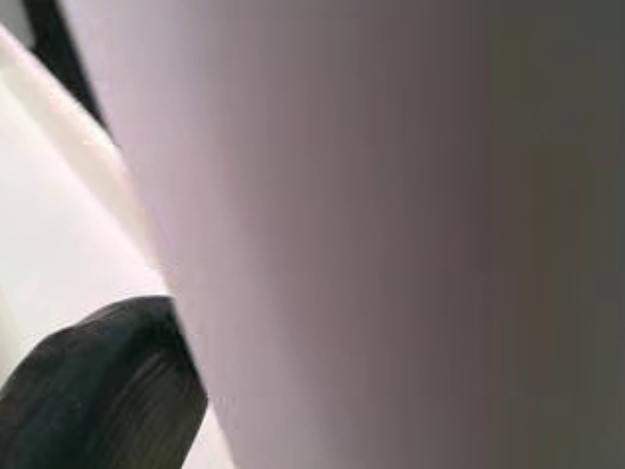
Q: What's the distance to pixel (68, 392) from the camera position?
A. 0.7 inches
B. 0.3 inches
C. 2.7 inches
D. 1.4 inches
A: C
Q: What's the distance from my viewpoint to pixel (279, 109)?
A. 4.1 inches
B. 1.9 inches
C. 6.0 inches
D. 2.8 inches
A: B
Q: Camera-to-pixel (163, 420) range?
A. 3.1 inches
B. 1.7 inches
A: A
Q: What is the distance between the camera and pixel (58, 406)?
A. 2.7 inches
B. 0.6 inches
C. 1.3 inches
A: A
Q: For this image, determine the depth of pixel (444, 0).
A. 1.7 inches
B. 0.8 inches
C. 3.6 inches
D. 8.0 inches
A: A
Q: Depth of pixel (88, 367) from the viewer?
A. 1.3 inches
B. 2.9 inches
A: B
